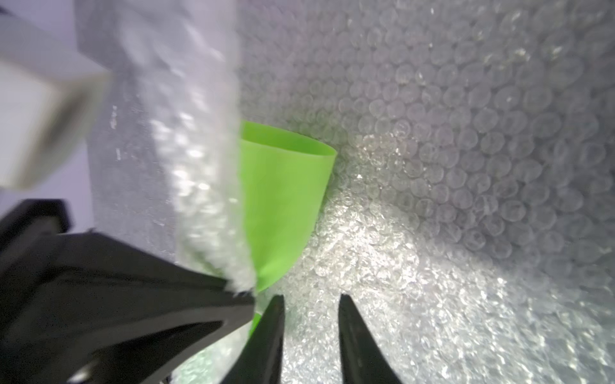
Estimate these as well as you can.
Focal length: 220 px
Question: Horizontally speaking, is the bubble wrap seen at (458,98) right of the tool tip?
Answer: Yes.

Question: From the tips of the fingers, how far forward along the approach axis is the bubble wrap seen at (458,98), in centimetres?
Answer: 5.9 cm.

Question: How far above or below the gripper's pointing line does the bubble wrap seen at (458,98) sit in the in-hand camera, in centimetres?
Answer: 7.6 cm up.

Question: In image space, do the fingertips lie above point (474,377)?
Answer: Yes.

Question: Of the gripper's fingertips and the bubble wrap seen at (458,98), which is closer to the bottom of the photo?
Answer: The gripper's fingertips.

